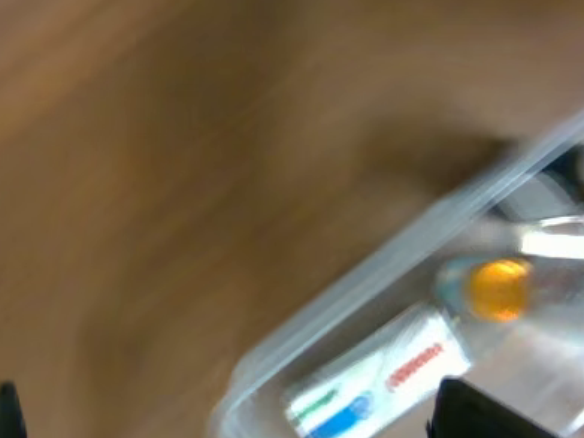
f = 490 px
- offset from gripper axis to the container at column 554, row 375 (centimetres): 24.6 to the right; 18.7 down
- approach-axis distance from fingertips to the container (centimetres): 21.3
